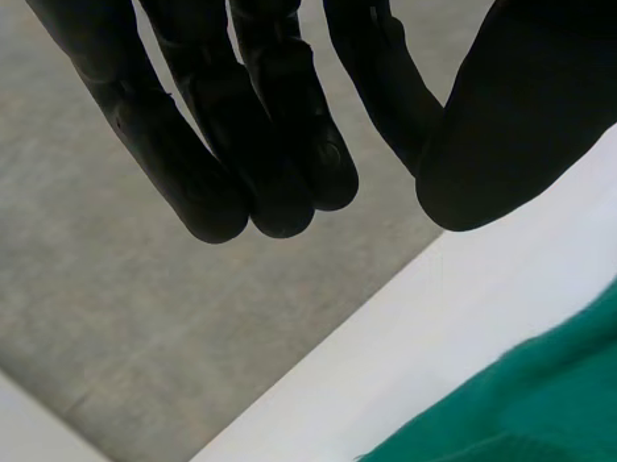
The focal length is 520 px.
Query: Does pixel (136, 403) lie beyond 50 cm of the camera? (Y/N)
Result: Y
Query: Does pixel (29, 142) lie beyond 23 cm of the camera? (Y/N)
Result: Y
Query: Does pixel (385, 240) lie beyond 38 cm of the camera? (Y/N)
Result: Y
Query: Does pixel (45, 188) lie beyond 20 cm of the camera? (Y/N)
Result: Y
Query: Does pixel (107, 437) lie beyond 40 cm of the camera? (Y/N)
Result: Y
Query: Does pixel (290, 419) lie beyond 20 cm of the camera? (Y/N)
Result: Y
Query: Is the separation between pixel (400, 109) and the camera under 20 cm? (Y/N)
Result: Y
